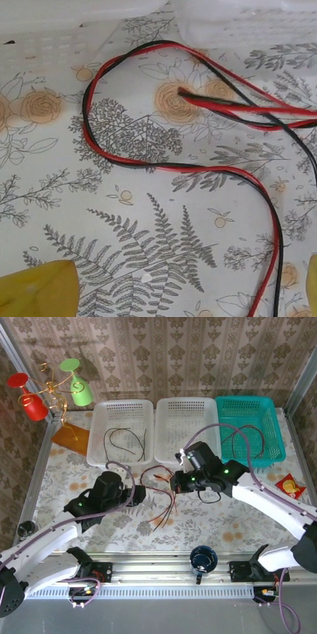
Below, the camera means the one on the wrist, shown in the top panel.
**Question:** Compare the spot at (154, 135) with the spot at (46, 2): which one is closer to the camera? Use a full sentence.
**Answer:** In this photo, of the spot at (154, 135) and the spot at (46, 2), the one closer to the camera is the spot at (46, 2).

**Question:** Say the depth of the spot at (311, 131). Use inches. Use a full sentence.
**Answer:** The photo places the spot at (311, 131) at a depth of 12.1 inches.

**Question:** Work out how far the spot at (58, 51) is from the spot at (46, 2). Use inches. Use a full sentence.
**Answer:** The straight-line distance between the spot at (58, 51) and the spot at (46, 2) is 2.6 inches.

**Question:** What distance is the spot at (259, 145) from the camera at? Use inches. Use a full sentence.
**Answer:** The distance between the lens and the spot at (259, 145) is 11.3 inches.

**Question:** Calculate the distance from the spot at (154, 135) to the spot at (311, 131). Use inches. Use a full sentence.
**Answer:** As the crow flies, the spot at (154, 135) to the spot at (311, 131) is 5.9 inches.

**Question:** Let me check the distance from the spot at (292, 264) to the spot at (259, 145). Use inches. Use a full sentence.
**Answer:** The vector from the spot at (292, 264) to the spot at (259, 145) has a length of 3.9 inches.

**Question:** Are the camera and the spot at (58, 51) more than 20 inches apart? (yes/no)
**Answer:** No

